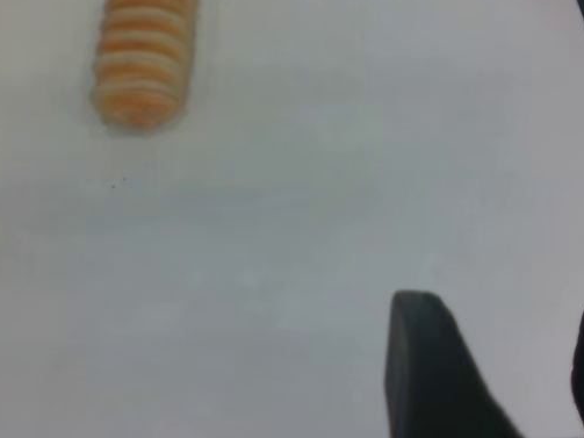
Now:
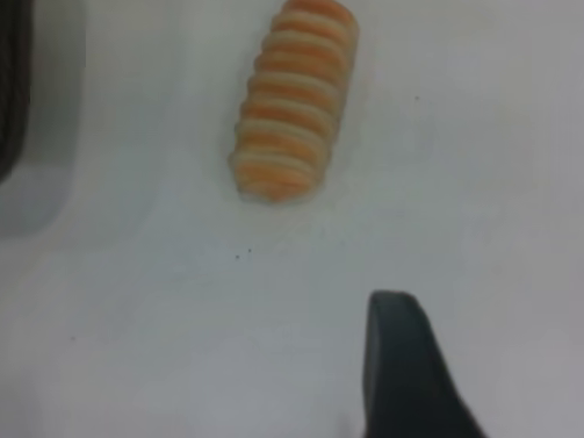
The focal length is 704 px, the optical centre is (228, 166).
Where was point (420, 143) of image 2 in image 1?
[271, 66]
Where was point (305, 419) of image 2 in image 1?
[192, 321]
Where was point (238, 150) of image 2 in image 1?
[98, 85]
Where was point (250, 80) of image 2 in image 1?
[101, 23]
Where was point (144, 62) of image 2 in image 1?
[0, 23]
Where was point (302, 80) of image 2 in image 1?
[152, 13]
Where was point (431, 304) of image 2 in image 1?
[297, 202]
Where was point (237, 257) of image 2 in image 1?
[111, 186]
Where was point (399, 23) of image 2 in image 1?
out of view
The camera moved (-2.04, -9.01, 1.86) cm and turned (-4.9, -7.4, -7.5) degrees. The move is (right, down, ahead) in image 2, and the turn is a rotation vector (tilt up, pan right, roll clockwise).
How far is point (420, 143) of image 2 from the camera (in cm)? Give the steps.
Same point in image 1: (271, 66)
Lens distortion: small
Without the rotation = (271, 66) rotated by (4.9, 7.4, 7.5) degrees = (382, 14)
Parallax in y = 14 - 143 = -129 px
Pixels from centre = 14 - 166 = -152 px
Depth = (focal length · move down - pixels from centre · move ahead) / parallax = (704 · (-9.01) - (-152) · 1.86) / (-129) = (-6343.04 - (-282.72)) / (-129) = -6060.32 / (-129) = 47.0 cm
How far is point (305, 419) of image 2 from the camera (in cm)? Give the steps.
Same point in image 1: (192, 321)
Lens distortion: small
Without the rotation = (192, 321) rotated by (4.9, 7.4, 7.5) degrees = (267, 259)
Parallax in y = 259 - 419 = -160 px
Pixels from centre = 259 - 166 = 93 px
Depth = (focal length · move down - pixels from centre · move ahead) / parallax = (704 · (-9.01) - 93 · 1.86) / (-160) = (-6343.04 - 172.98) / (-160) = -6516.02 / (-160) = 40.7 cm
